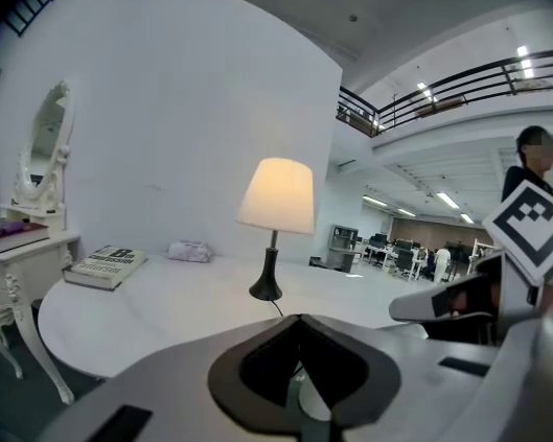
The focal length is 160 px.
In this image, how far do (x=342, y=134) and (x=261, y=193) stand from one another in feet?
9.266

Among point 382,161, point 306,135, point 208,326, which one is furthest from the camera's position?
point 382,161

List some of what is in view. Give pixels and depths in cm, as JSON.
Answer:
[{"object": "lamp", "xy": [278, 195], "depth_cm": 34.9}]

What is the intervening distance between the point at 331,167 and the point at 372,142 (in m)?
1.214

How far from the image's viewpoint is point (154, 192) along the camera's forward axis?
61.5 centimetres

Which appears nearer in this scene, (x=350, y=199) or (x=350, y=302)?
(x=350, y=302)

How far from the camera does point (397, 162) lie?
2.388 meters

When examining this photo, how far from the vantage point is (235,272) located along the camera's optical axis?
1.841ft

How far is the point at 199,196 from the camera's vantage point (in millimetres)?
665

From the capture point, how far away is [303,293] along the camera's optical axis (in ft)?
1.543

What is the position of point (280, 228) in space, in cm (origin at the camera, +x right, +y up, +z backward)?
(0.9, -1.6, -33.8)

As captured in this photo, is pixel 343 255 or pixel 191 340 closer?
pixel 191 340

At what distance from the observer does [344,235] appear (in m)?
3.736

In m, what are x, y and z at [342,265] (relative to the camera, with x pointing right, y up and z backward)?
(1.638, -1.111, -3.611)

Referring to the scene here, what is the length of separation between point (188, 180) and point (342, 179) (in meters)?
3.831

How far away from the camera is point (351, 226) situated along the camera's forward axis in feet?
12.776

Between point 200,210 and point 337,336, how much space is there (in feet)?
2.343

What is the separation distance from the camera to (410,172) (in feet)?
9.279
